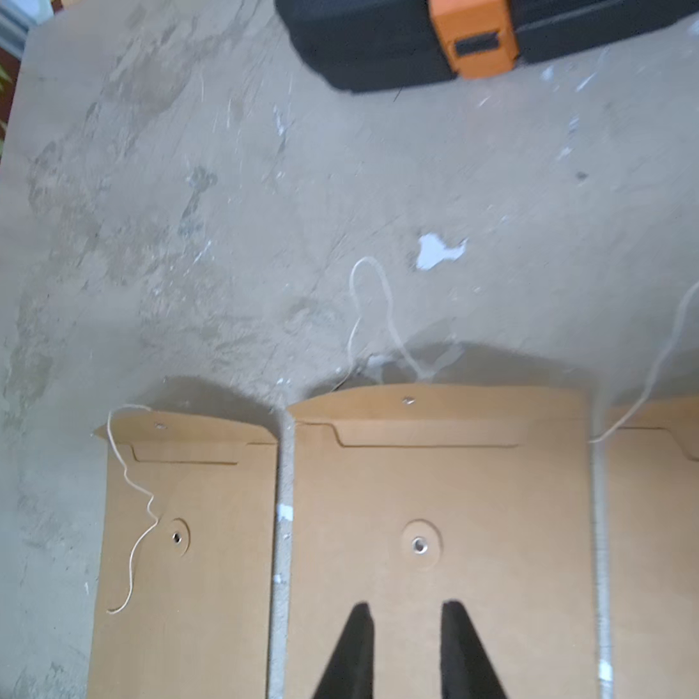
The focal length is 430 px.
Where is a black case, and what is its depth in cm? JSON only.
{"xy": [369, 43], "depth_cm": 24.7}
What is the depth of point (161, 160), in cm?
39.0
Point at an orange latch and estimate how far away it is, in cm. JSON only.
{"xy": [471, 25], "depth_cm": 22.3}
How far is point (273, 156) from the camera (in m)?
0.33
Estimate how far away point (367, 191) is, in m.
0.29
